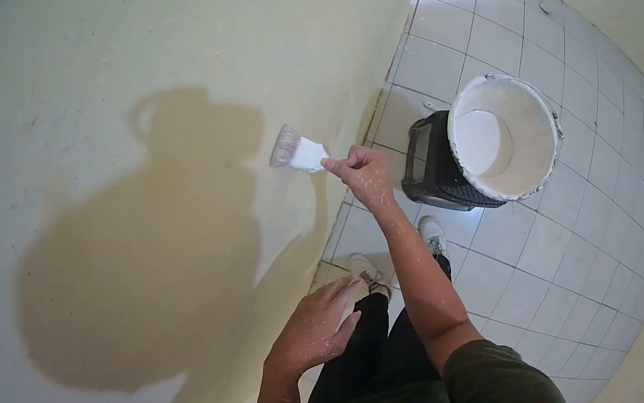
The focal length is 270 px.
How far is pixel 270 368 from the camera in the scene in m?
0.290

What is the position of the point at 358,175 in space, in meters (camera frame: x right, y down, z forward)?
(0.054, -0.038, 0.390)

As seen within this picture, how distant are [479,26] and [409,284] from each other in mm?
1307

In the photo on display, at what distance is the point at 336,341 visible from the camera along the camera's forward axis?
31.3 cm

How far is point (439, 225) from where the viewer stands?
43.02 inches

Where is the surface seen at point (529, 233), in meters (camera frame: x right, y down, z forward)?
(1.017, 0.141, 0.999)

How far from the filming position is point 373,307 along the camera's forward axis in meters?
0.972

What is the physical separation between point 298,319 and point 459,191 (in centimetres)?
58.7

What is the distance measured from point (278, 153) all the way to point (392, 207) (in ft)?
0.619

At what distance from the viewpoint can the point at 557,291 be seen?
37.22 inches

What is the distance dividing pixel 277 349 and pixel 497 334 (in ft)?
4.397

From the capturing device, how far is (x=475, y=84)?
1.539 ft

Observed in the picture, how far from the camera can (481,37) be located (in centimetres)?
93.3

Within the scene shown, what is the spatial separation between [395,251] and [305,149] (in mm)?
209

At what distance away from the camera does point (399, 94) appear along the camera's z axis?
109.7 centimetres

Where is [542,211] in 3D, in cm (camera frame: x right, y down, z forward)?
(109.2, 2.9, 97.0)

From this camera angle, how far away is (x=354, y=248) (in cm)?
120.8
